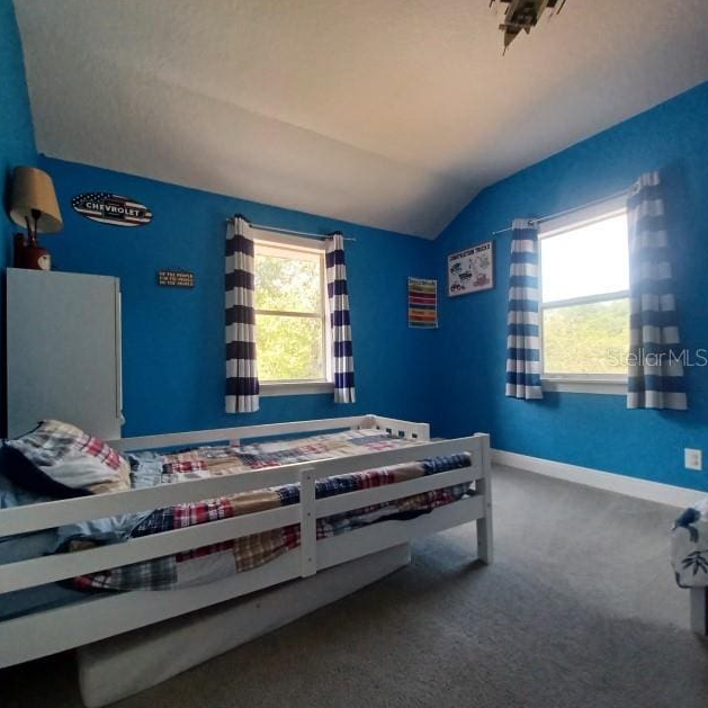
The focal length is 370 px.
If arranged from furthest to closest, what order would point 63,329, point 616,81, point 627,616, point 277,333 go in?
1. point 277,333
2. point 616,81
3. point 63,329
4. point 627,616

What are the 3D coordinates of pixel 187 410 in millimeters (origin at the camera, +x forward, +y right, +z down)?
(2786, -1246, 421)

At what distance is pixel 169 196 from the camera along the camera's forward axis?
2.76 meters

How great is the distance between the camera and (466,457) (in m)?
1.74

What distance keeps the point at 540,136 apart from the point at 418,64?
1.22 metres

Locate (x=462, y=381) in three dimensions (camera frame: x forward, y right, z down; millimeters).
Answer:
(3802, 1097, 275)

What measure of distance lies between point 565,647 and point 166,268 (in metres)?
3.02

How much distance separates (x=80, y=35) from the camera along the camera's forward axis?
1.84m

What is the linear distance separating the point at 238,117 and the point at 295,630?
2778mm

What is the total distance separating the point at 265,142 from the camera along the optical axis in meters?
2.62

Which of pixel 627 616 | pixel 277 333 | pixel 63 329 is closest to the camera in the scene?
pixel 627 616

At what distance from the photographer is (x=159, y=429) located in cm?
268

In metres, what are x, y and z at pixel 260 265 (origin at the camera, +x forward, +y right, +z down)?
(3.24, -0.81, -0.77)

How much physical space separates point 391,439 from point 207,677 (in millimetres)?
1312

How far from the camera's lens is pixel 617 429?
263cm

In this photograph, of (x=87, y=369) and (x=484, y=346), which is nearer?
(x=87, y=369)

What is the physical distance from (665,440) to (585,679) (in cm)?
189

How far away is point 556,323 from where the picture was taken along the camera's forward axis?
10.0 ft

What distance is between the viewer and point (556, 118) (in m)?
2.55

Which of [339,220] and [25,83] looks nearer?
[25,83]

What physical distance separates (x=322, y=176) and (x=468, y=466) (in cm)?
247

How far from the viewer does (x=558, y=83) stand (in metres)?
2.24

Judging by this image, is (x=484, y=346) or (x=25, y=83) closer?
(x=25, y=83)
